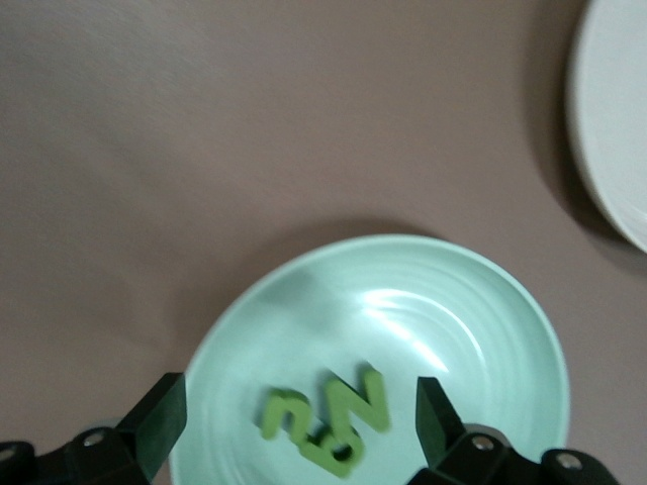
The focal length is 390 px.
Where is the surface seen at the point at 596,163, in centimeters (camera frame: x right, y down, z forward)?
(14.9, -4.6, 21.4)

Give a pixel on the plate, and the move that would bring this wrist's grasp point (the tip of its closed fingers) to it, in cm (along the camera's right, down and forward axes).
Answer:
(445, 304), offset (7.3, -3.1, 4.4)

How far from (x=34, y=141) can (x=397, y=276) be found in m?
0.176

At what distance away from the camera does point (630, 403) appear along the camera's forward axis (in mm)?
248

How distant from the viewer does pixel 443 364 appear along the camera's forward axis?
216 mm

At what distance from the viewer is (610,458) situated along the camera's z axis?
0.252 m

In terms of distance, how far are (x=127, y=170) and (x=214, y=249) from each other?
52mm

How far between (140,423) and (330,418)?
4.46 inches

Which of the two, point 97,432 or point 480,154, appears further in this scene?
point 480,154

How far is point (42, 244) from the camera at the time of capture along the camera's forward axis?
174 mm

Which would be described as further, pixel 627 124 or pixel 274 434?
pixel 627 124

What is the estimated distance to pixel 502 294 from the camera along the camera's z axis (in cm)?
19.9

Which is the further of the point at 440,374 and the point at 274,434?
the point at 440,374

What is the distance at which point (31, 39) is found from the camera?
0.534 ft

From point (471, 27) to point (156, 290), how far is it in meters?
0.203

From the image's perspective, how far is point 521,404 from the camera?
0.219m

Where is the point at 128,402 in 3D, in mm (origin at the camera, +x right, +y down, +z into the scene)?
(-97, 76, 190)

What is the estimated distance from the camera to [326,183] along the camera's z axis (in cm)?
19.4
